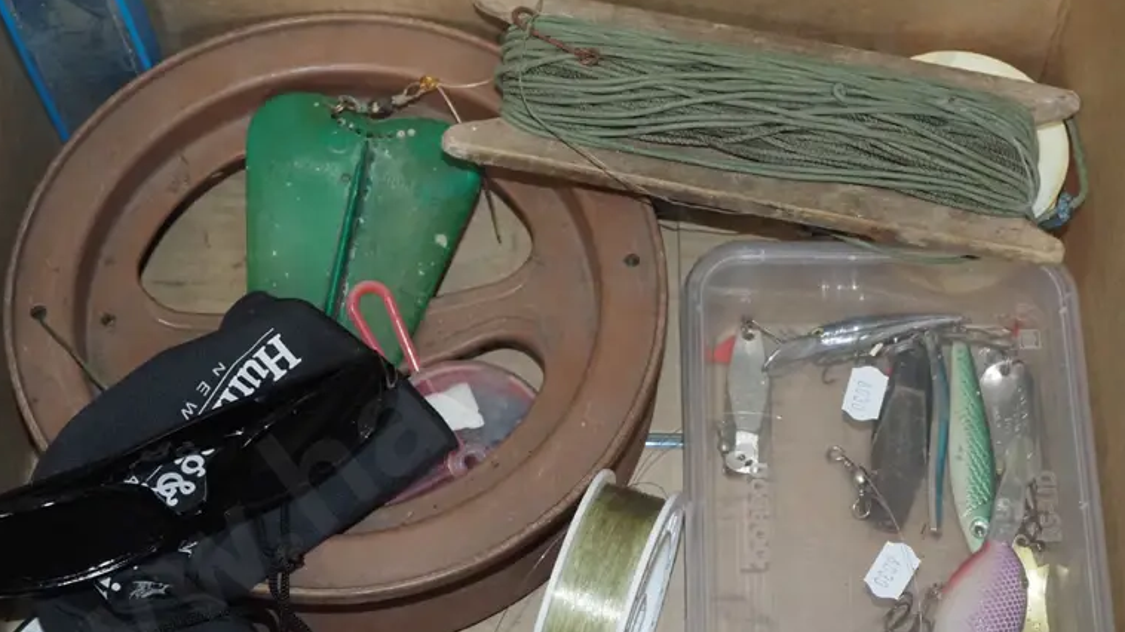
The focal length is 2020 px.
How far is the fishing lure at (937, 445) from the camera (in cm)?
63.1
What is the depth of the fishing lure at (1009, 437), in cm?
62.8
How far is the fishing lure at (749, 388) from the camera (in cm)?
64.0
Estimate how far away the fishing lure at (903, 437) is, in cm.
63.1
